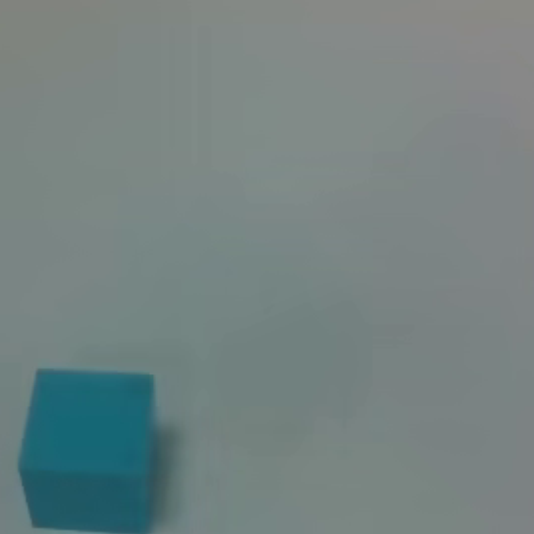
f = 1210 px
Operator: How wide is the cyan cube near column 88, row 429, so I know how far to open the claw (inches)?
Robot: approximately 1.6 in
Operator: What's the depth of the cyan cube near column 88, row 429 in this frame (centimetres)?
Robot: approximately 39.0 cm
